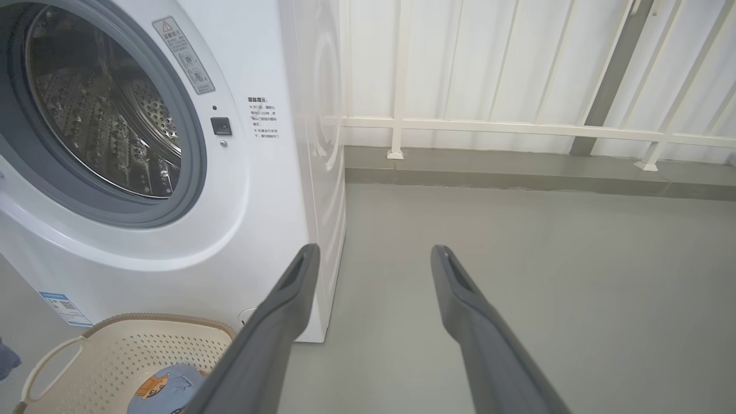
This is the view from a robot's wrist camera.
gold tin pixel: no gold tin in view
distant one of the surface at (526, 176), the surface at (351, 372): the surface at (526, 176)
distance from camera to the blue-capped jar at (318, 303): blue-capped jar not visible
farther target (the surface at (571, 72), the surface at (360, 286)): the surface at (571, 72)
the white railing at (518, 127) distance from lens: 47 inches
